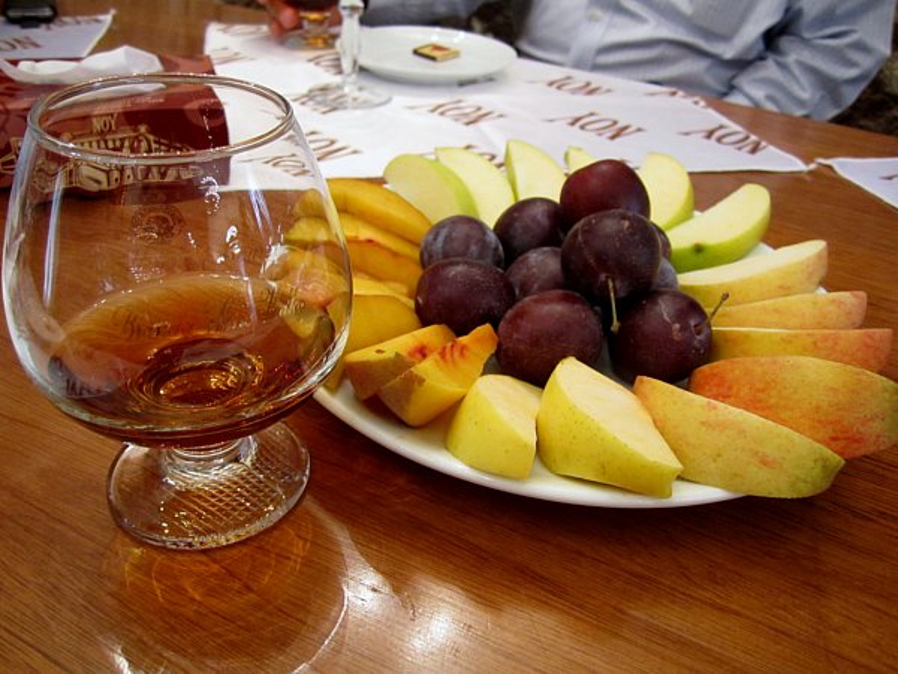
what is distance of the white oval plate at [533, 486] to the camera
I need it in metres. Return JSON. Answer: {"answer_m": 0.451}
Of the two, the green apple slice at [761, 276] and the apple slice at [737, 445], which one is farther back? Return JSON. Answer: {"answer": "green apple slice"}
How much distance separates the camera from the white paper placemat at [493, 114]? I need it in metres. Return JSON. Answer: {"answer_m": 0.886}
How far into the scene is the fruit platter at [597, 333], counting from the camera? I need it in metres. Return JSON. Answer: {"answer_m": 0.490}
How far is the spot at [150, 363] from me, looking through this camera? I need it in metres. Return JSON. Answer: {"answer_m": 0.451}
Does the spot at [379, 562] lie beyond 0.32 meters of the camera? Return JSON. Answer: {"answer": true}
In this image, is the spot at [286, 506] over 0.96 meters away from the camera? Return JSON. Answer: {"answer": false}
